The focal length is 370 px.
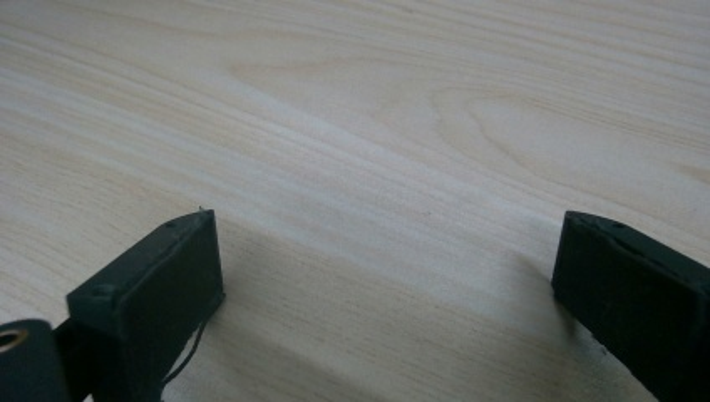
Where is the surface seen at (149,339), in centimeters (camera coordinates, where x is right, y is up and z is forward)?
(-3.4, -2.3, 6.1)

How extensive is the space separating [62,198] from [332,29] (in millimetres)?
113

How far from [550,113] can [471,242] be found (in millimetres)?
60

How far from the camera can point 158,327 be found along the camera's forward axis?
0.06 metres

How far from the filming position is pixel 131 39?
147 mm

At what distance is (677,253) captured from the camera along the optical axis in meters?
0.06

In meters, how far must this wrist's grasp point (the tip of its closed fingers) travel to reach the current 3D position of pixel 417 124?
0.04

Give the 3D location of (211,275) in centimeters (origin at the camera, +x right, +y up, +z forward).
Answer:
(-3.1, -1.7, 8.0)

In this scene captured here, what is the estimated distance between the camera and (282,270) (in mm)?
102

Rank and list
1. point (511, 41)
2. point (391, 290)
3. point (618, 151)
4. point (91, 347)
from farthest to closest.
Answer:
point (511, 41) > point (618, 151) > point (391, 290) > point (91, 347)

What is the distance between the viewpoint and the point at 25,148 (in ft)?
0.40

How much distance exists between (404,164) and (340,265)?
3.9 centimetres

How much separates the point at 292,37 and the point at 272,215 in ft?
0.26

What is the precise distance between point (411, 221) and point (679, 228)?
8.0 centimetres

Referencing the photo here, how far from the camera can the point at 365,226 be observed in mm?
108

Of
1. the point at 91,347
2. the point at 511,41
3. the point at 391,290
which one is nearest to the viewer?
the point at 91,347

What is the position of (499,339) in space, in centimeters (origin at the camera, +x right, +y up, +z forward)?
(3.7, -3.6, 9.3)

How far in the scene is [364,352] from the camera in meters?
0.09

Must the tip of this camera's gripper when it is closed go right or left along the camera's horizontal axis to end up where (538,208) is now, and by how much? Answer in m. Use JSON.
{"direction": "right", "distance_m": 0.047}

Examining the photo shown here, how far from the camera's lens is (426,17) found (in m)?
0.15

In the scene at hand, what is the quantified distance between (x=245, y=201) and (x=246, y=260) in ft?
0.06

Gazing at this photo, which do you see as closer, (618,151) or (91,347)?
(91,347)

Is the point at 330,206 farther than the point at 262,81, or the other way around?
the point at 262,81

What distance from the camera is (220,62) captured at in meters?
0.14

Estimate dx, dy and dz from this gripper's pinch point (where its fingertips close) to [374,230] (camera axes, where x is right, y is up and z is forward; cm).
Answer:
(-0.3, -0.2, -0.5)

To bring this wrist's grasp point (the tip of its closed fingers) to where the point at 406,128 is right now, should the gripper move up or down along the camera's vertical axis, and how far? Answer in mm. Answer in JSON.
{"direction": "up", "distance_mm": 31}
